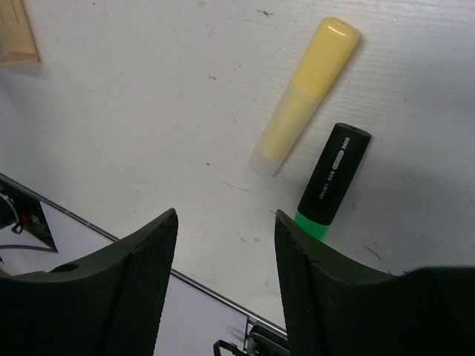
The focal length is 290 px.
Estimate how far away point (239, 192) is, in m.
0.26
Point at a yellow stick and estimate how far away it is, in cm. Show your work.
Location: (304, 97)
Endpoints: (261, 174), (345, 22)
Apparent size = √((345 − 261)² + (174 − 22)²) = 174 px
True size ≈ 11.5 cm
Distance = focal length × true size / apparent size = 290 × 11.5 / 174 = 19.2 cm
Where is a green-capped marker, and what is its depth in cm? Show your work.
Location: (335, 174)
Endpoints: (313, 172), (347, 188)
Apparent size = √((347 − 313)² + (188 − 172)²) = 38 px
True size ≈ 2.5 cm
Distance = focal length × true size / apparent size = 290 × 2.5 / 38 = 19.1 cm
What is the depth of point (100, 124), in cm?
32.5
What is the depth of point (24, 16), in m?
0.31
